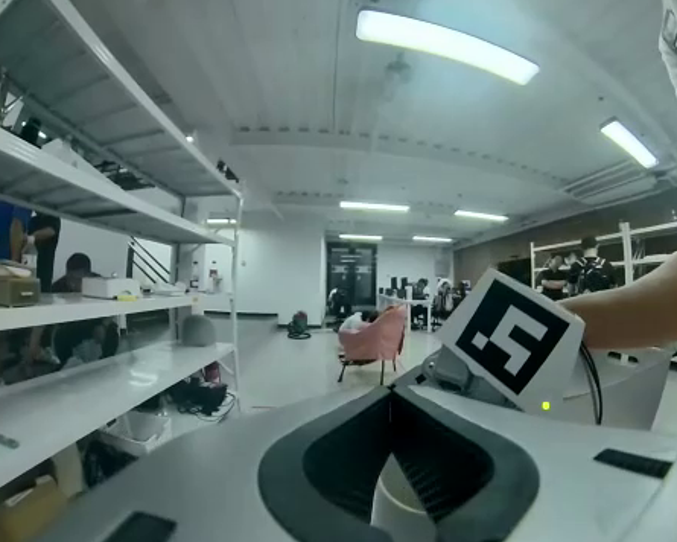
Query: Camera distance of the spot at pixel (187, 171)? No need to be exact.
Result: About 149 centimeters.
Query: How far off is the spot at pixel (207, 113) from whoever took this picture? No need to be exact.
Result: About 202 centimeters.
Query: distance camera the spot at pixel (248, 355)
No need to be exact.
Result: About 353 centimeters.
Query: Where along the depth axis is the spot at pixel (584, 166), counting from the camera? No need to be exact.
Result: About 203 centimeters.
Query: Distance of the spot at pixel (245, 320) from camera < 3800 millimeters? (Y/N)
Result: N.
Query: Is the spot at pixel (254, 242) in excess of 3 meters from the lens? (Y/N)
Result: Y.
